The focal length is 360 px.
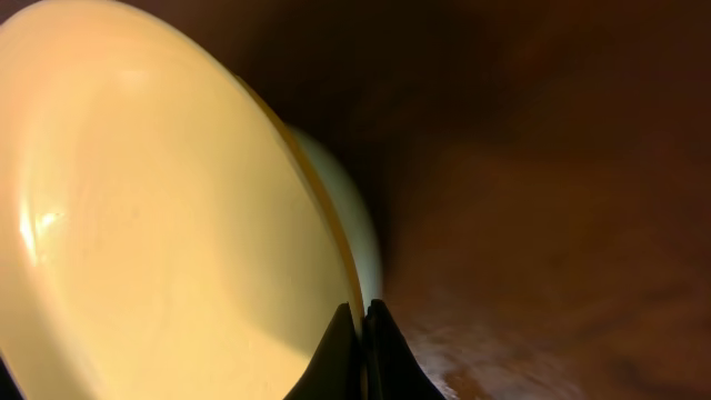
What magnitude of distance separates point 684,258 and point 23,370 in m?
0.321

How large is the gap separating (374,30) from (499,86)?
0.093m

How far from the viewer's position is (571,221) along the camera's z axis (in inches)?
8.23

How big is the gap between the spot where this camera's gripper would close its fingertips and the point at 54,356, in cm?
13.8

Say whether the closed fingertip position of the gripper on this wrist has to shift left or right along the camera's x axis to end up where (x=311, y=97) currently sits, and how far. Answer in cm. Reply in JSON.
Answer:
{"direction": "left", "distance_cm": 3.0}

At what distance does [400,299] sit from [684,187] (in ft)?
0.560

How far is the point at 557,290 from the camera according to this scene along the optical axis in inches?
8.30

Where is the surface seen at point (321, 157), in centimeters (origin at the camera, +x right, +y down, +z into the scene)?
(-2.2, -2.9, 25.6)

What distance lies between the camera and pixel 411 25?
242mm

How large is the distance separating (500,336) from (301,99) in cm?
20.8

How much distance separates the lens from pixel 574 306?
0.682ft

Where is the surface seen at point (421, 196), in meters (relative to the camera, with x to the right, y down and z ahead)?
(0.045, -0.002, 0.237)

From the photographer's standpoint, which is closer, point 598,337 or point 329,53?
point 598,337

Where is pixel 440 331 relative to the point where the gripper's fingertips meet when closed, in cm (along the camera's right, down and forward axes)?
(5.7, 5.0, 13.5)

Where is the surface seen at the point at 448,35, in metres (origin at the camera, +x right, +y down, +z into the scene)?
(0.063, -0.107, 0.235)

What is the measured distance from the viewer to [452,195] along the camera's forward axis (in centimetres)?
23.1

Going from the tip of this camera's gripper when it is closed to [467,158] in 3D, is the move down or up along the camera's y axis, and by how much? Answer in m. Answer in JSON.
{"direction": "up", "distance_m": 0.060}

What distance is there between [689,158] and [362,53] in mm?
201

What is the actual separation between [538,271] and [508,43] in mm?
141

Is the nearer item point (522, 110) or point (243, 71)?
point (522, 110)

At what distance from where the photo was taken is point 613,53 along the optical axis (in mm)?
205

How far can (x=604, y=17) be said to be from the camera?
0.677ft

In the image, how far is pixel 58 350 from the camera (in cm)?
14.9

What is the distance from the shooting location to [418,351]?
234 mm
